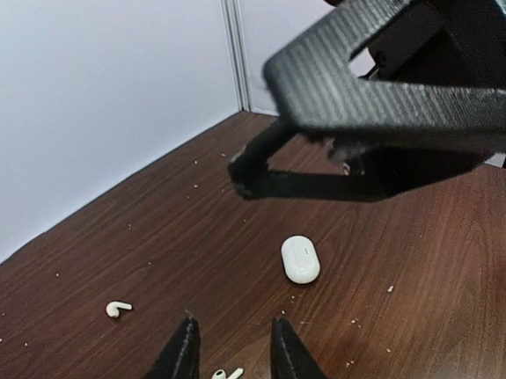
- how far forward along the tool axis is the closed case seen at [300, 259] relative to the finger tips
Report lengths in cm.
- 19.3 centimetres
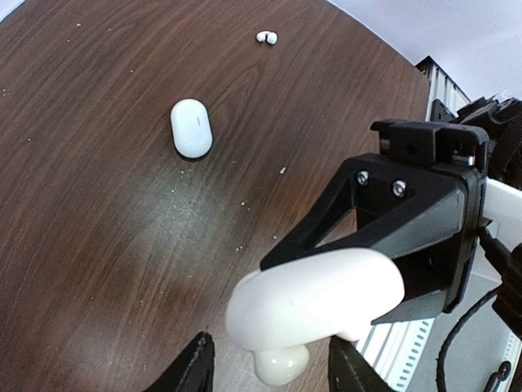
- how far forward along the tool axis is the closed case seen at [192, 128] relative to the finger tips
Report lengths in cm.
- 21.1 centimetres
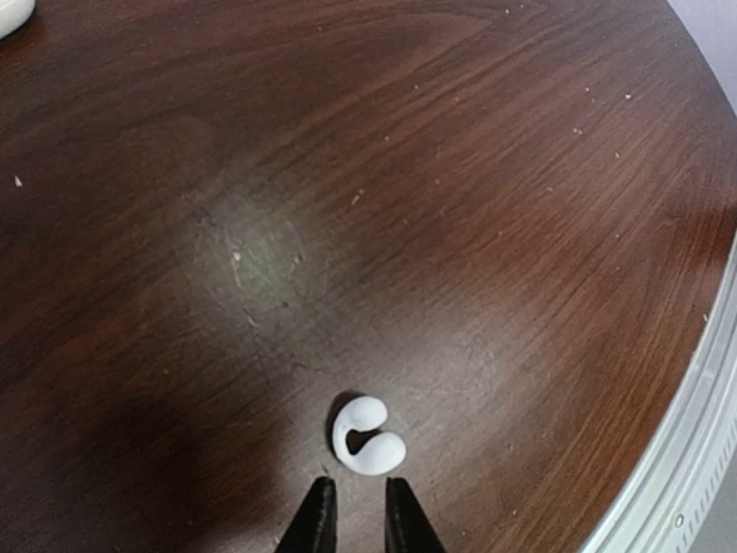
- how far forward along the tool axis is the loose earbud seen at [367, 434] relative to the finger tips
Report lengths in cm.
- 4.5 centimetres
